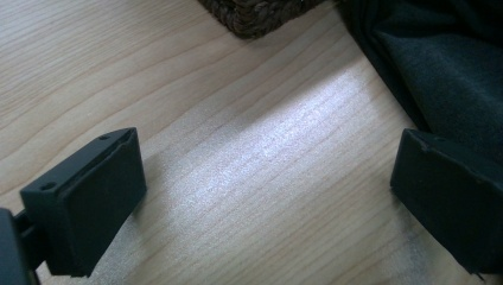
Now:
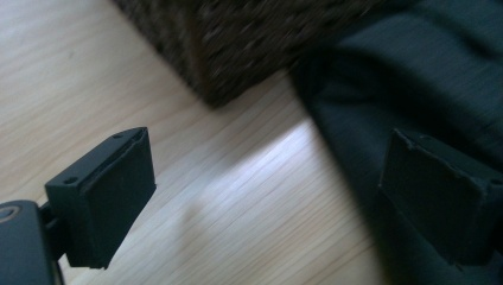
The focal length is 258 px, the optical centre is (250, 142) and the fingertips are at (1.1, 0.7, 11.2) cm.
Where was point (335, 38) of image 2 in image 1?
out of view
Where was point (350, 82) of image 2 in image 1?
[426, 5]
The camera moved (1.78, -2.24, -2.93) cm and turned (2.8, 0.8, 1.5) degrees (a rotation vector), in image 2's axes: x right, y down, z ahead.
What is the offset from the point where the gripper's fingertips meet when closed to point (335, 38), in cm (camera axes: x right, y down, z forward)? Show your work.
Same point in image 1: out of view, so can't triangulate
Depth by eye ≈ 14.4 cm
Right of the camera = (x − centre x) × depth / focal length = (335 − 250) × 14.4 / 258 = 4.7 cm
Down from the camera = (y − centre y) × depth / focal length = (38 − 142) × 14.4 / 258 = -5.8 cm
From the fingertips = (right, down, depth) − fingertips = (4.7, -5.8, 14.4) − (1.1, 0.7, 11.2) = (3.6, -6.5, 3.2) cm
Is that point where the fingertips would close? no
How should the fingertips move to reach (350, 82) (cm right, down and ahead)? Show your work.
Same point in image 1: (426, 5)
Lens distortion: small
Corrected for the turn = (426, 5) rotated by (-2.8, -0.8, -1.5) degrees = (413, 18)
Shift in y = 18 − 82 = -64 px
Pixels from centre = 18 − 142 = -124 px
Depth = (focal length × move down − pixels from centre × move ahead) / shift = (258 × (-2.24) − (-124) × (-2.93)) / (-64) = (-577.92 − 363.32) / (-64) = -941.24 / (-64) = 14.7 cm
Right of the camera = (x − centre x) × depth / focal length = (350 − 250) × 14.7 / 258 = 5.7 cm
Down from the camera = (y − centre y) × depth / focal length = (82 − 142) × 14.7 / 258 = -3.4 cm
From the fingertips = (right, down, depth) − fingertips = (5.7, -3.4, 14.7) − (1.1, 0.7, 11.2) = (4.6, -4.1, 3.5) cm
Is that point where the fingertips would close? no
